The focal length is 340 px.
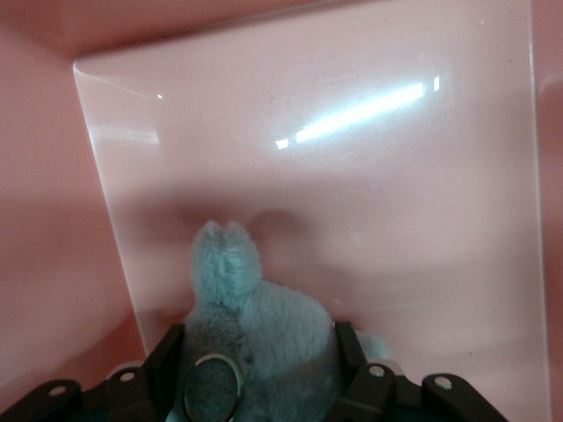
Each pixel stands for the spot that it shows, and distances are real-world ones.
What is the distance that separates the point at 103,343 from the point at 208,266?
0.07m

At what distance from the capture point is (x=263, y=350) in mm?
128

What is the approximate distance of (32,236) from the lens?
5.28 inches

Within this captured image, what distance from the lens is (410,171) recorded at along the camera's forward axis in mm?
167

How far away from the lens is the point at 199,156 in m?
0.17

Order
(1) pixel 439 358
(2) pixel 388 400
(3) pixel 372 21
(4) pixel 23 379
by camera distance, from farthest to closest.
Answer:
(1) pixel 439 358
(3) pixel 372 21
(4) pixel 23 379
(2) pixel 388 400

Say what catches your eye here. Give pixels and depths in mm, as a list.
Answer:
- grey furry plush toy (254, 316): 135 mm
- pink bin (369, 176): 169 mm

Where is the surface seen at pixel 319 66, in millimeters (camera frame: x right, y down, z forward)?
(17, -69, 160)

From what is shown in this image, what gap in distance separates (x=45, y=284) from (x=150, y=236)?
2.06 inches

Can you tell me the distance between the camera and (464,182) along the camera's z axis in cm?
16.7

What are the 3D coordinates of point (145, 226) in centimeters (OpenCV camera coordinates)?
(-7.2, 0.7, 17.8)

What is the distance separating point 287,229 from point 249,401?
8.1cm

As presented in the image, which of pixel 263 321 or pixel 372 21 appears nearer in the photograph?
pixel 263 321

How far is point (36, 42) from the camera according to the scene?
14.3cm

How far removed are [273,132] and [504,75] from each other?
0.11 metres

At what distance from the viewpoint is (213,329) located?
0.438ft

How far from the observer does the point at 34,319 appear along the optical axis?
5.10 inches

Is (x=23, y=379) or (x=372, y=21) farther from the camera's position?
(x=372, y=21)
